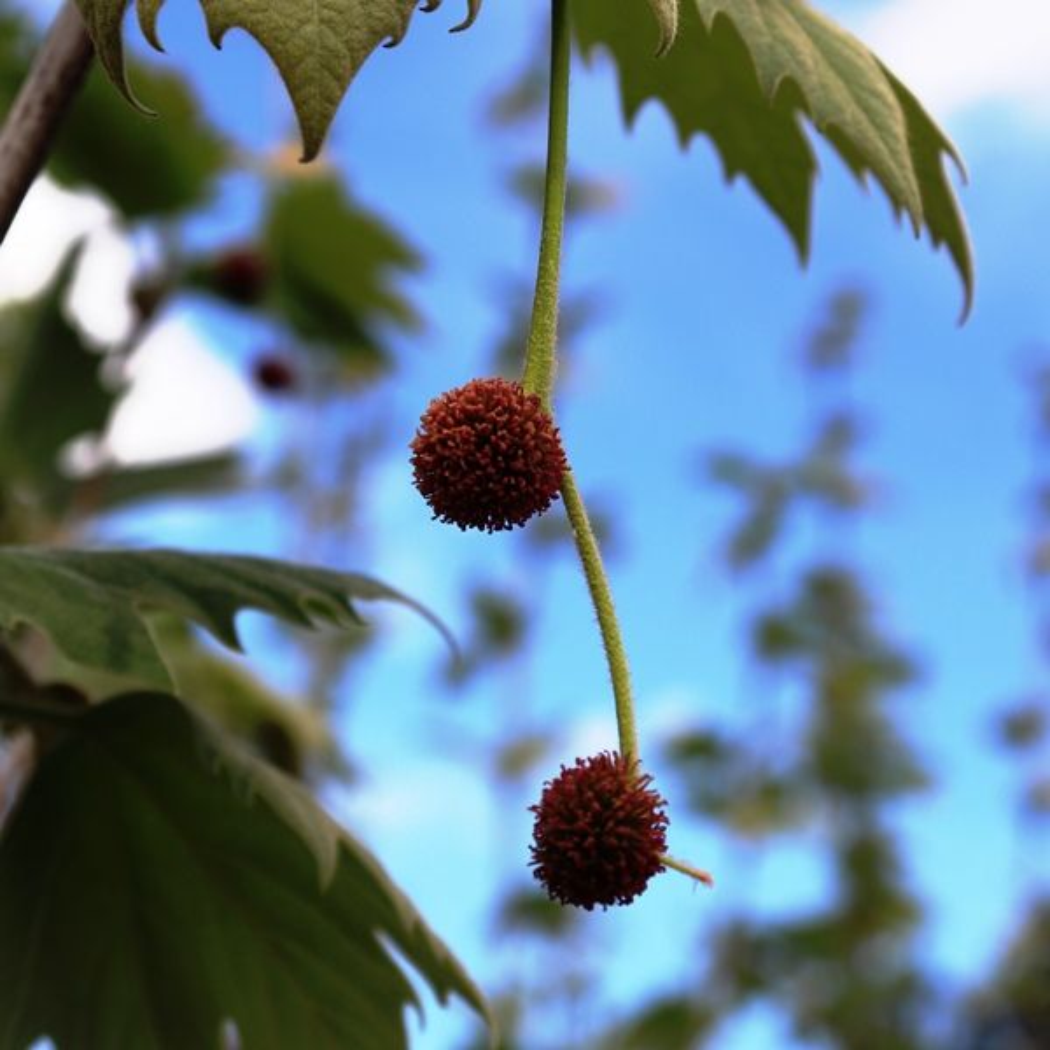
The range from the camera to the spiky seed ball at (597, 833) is 325 mm.
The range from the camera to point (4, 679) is 487 mm.
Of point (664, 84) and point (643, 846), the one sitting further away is point (664, 84).
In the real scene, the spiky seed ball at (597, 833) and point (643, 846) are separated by 7 mm, point to point.
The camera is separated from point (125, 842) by 476 mm.
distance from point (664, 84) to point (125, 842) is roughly 189 mm
